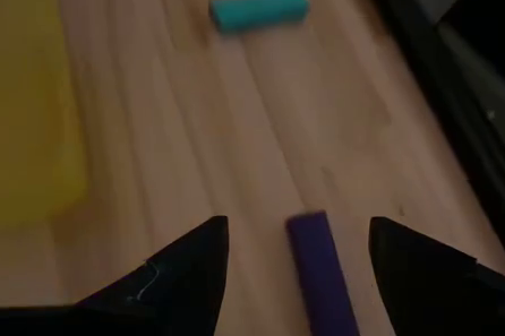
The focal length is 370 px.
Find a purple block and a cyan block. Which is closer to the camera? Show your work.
Purple block: at (321, 282), depth ≈ 20.8 cm
Cyan block: at (258, 8), depth ≈ 27.8 cm
Comparison: 20.8 < 27.8
Closer to the camera: purple block
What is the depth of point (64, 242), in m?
0.200
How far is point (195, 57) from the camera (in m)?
0.265
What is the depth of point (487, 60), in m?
1.508
